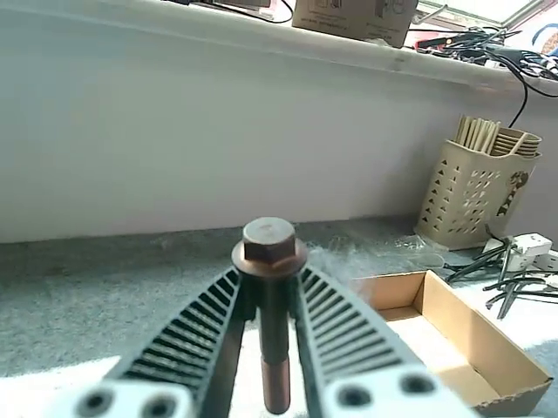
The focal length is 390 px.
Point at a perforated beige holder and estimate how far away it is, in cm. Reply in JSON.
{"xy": [475, 183], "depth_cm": 54.4}
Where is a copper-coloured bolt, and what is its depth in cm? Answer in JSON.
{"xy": [271, 305], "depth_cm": 11.4}
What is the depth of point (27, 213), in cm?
43.1
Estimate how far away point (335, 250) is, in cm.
54.2
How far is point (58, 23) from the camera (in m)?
0.364
